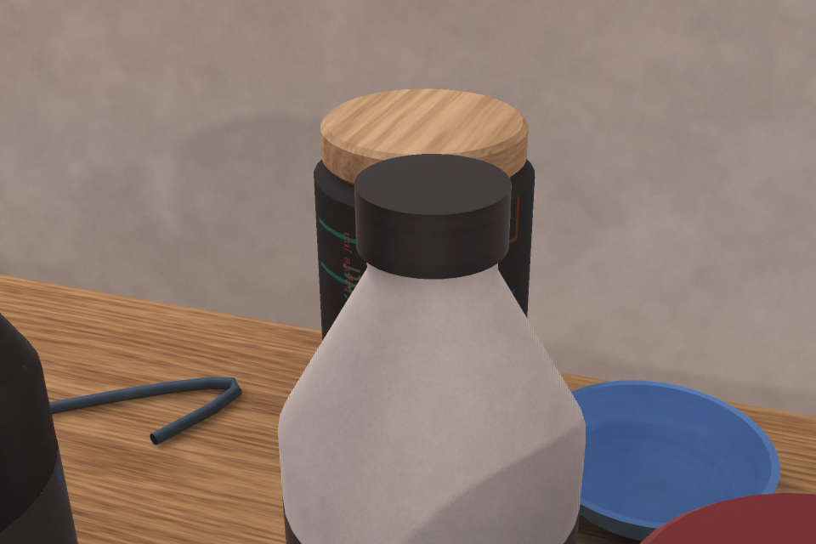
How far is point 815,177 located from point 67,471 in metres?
0.42

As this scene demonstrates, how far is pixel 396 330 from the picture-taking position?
0.645ft

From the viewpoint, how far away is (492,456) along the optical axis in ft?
0.65

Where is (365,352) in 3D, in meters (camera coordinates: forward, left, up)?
(0.200, 0.008, -0.015)

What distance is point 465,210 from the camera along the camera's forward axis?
186 millimetres

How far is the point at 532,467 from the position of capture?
0.20 m

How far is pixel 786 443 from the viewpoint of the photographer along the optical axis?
422 millimetres

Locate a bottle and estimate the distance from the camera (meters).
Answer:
(432, 382), 0.195 meters

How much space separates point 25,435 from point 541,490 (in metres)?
0.10

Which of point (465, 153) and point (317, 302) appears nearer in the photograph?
point (465, 153)

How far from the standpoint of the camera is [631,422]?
416mm

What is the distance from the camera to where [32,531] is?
0.21 meters

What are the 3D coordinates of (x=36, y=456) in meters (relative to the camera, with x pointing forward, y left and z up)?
(0.210, 0.075, -0.037)

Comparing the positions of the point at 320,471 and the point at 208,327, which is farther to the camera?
the point at 208,327

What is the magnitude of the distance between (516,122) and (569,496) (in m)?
0.19

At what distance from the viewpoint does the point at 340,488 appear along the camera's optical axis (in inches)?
7.85

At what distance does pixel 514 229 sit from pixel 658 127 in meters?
0.27

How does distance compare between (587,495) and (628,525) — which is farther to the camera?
(587,495)
